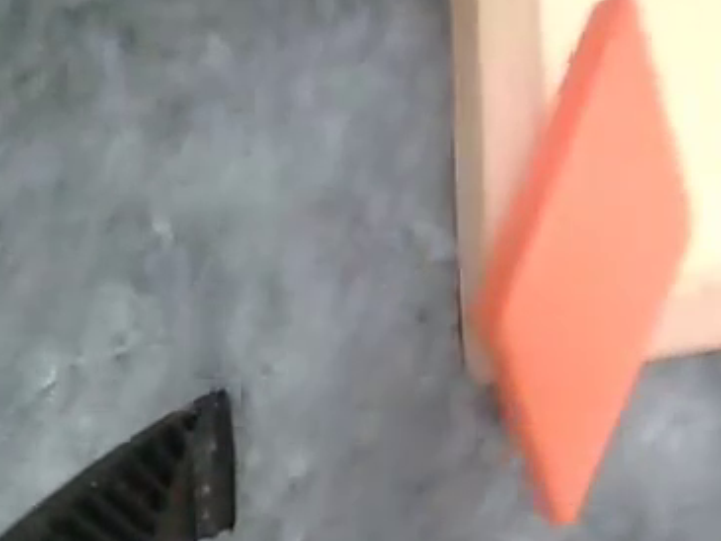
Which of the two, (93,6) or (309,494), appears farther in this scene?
(309,494)

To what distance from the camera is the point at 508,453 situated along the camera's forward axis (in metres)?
0.148

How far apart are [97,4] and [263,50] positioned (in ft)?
0.074

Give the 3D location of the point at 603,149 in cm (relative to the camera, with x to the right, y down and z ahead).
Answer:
(3.4, -1.7, 12.6)

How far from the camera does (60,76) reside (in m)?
0.113

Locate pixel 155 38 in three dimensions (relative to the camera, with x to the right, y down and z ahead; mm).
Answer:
(-27, -31, 116)

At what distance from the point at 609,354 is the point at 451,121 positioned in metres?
0.042

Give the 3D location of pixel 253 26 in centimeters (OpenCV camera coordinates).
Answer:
(-1.4, -3.3, 12.1)

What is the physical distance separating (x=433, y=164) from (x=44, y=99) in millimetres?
56

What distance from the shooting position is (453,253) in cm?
13.8

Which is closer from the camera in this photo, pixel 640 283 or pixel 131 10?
pixel 131 10

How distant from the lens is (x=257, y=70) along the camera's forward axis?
12.2 cm

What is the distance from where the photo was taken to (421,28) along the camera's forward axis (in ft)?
0.425

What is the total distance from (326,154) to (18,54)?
43mm

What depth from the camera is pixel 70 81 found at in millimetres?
113

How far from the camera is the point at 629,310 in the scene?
13.5 centimetres

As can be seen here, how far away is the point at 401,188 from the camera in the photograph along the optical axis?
133 mm

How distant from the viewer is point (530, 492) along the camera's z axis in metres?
0.150

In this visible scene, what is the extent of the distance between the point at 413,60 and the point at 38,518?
80 mm
